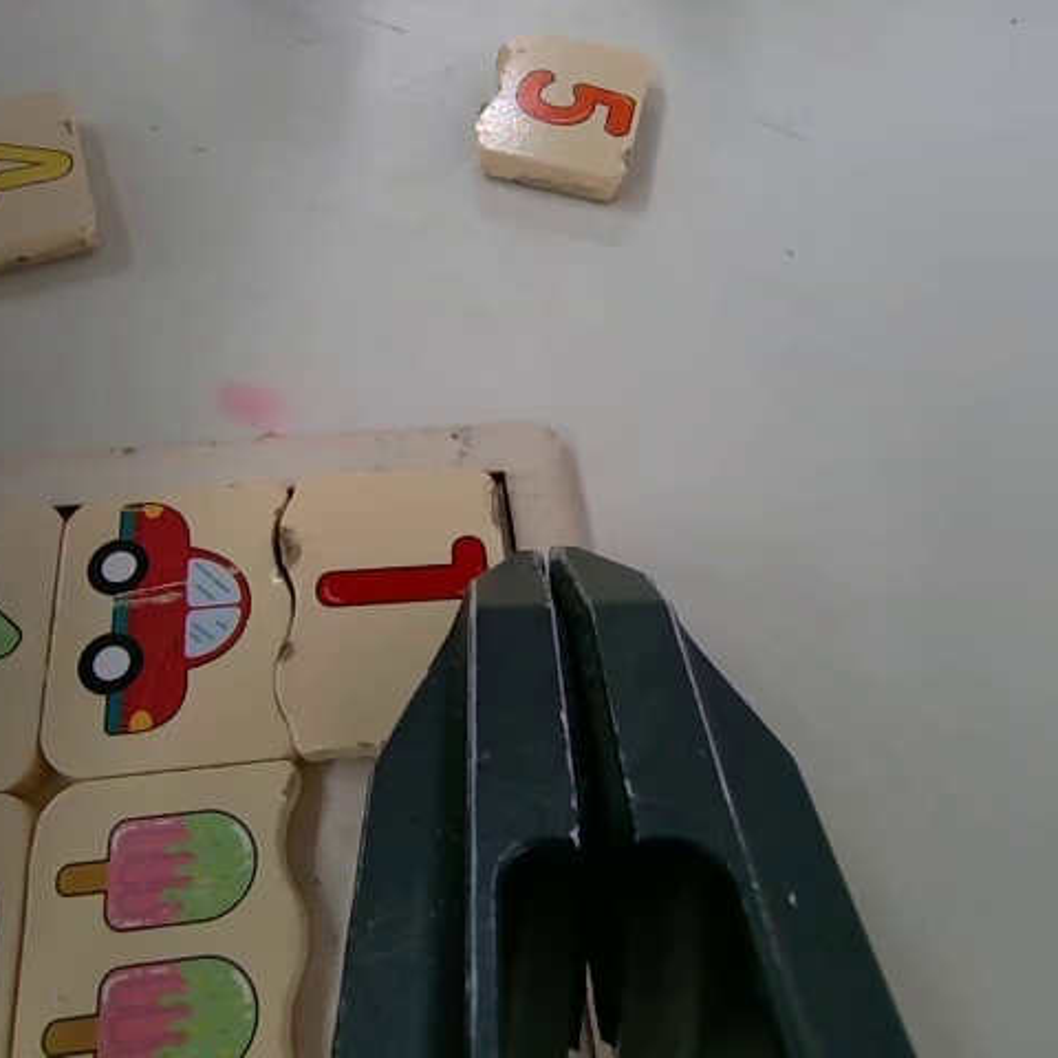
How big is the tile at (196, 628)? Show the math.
True size ≈ 2.8 cm
Edges: (53, 635), (287, 625)
Size in pixels = √((287 - 53)² + (635 - 625)²) = 234 px
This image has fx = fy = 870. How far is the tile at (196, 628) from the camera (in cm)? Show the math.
Distance = focal length × true size / size in pixels = 870 × 2.8 / 234 = 10.4 cm
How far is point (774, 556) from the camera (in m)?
0.117
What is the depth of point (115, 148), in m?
0.150
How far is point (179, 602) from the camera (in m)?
0.105
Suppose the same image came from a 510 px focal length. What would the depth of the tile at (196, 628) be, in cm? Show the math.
Distance = focal length × true size / size in pixels = 510 × 2.8 / 234 = 6.1 cm
